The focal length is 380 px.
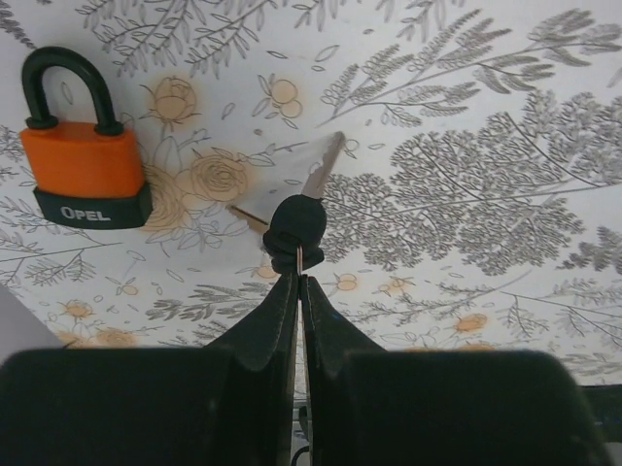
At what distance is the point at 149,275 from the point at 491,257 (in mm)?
196

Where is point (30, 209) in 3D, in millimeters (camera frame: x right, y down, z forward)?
(-140, -14, 194)

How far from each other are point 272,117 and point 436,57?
0.218 ft

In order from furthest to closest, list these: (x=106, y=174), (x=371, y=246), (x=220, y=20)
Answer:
(x=371, y=246)
(x=106, y=174)
(x=220, y=20)

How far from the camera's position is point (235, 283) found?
23.0 cm

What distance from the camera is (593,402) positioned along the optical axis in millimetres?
329

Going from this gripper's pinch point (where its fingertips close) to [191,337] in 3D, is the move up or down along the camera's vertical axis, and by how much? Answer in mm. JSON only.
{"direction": "down", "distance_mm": 54}

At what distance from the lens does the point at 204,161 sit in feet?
0.564

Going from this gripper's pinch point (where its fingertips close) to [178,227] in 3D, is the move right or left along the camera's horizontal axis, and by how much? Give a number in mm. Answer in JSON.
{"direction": "left", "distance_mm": 64}

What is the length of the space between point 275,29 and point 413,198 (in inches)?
3.80

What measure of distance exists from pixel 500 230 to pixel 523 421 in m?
0.186

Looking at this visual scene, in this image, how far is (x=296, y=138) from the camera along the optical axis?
0.534 ft

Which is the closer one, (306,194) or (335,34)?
(335,34)

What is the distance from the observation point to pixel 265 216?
7.59 inches

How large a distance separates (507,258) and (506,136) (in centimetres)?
7.8

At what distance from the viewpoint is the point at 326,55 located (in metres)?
0.140

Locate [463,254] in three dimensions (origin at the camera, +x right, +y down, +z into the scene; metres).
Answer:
(0.087, 0.010, 0.207)

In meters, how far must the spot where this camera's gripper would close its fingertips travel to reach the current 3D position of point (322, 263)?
0.067

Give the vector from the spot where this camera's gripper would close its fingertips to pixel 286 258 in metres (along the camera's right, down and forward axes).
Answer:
(-0.006, -0.009, 0.013)

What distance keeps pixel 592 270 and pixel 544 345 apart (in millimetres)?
79

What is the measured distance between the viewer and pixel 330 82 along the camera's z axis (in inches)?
5.76

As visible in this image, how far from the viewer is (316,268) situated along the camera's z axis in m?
0.218

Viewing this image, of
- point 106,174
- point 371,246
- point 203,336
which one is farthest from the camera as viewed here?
point 203,336

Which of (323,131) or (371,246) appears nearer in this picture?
(323,131)

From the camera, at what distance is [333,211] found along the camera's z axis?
0.190 m

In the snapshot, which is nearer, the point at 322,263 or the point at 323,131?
the point at 323,131

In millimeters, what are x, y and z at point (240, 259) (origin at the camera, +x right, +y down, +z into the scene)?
(-35, 13, 215)
